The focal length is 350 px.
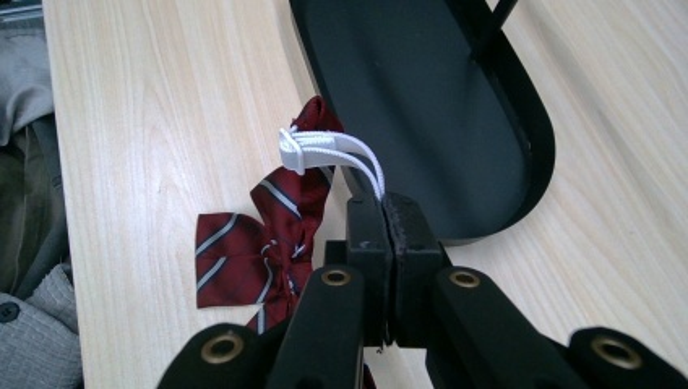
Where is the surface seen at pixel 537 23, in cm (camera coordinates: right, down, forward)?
(18.2, -16.0, 32.7)

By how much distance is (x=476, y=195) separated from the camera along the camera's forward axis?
0.267 m

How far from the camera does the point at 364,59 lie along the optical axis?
0.976ft

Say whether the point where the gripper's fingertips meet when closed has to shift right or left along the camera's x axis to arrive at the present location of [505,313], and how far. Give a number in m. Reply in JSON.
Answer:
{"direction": "right", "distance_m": 0.019}

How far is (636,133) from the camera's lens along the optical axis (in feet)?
0.970

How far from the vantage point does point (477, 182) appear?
27.0 cm

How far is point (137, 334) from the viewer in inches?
8.89

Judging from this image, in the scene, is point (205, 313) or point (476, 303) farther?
point (205, 313)

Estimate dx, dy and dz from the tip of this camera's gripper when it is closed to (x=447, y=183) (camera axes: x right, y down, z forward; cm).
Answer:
(7.0, -1.4, 15.5)

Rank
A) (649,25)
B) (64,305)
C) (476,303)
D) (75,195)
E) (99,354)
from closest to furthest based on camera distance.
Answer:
(476,303) < (99,354) < (75,195) < (64,305) < (649,25)

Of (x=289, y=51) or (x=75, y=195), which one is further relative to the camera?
(x=289, y=51)

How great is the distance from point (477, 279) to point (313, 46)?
0.907 feet

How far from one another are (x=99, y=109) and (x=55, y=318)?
0.552 feet

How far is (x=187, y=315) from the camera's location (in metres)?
0.231

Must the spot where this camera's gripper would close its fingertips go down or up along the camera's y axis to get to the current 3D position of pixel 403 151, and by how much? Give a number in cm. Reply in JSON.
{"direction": "up", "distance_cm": 4.0}

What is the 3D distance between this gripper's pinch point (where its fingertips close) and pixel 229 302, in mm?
159

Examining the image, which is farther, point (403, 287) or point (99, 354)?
point (99, 354)

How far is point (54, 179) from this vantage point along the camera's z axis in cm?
33.7

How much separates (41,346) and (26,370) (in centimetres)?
1.7

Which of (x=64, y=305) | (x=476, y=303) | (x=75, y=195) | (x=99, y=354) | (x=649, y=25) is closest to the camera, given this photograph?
(x=476, y=303)

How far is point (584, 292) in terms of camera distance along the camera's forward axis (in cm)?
25.2

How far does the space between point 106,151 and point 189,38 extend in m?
0.117

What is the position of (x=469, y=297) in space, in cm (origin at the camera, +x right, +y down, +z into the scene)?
(2.3, 1.9, 6.5)

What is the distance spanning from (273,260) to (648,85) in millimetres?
357

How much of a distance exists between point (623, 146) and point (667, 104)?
0.066 m

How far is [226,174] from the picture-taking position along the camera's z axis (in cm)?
26.3

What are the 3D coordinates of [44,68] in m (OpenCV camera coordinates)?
(-0.302, -0.127, 0.353)
